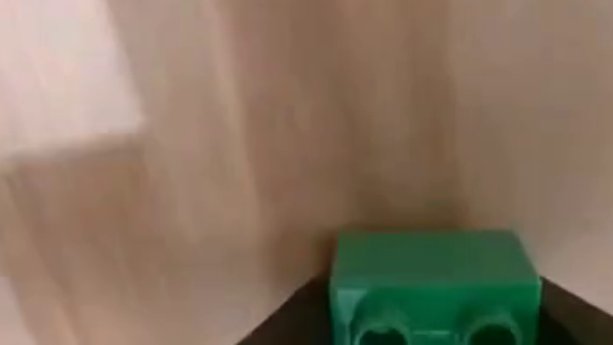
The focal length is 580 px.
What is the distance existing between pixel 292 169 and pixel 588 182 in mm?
55

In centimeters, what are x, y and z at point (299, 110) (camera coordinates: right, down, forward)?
(-0.1, -1.0, 9.9)

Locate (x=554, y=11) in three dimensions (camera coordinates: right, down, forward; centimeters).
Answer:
(4.2, -2.7, 9.4)

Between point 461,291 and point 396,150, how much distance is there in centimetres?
2.9

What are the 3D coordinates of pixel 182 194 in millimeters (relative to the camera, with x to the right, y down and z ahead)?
(-21, 4, 104)

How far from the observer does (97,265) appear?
107 millimetres

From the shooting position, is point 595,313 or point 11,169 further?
point 11,169

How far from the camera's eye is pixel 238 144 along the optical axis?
10.1cm

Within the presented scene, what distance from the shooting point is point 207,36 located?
96 millimetres

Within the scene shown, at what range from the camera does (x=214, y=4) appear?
0.095 m

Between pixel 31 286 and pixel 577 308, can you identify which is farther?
pixel 31 286

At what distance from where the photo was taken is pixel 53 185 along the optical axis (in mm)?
103

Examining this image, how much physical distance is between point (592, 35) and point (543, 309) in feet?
0.156

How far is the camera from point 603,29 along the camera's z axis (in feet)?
0.312

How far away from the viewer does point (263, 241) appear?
10.6 cm

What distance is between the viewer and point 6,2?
9.5cm

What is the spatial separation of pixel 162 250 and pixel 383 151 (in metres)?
0.043

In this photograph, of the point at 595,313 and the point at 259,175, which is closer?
the point at 595,313

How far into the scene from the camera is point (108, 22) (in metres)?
0.096

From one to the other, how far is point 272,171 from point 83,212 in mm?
33

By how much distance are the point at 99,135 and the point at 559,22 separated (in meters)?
0.079
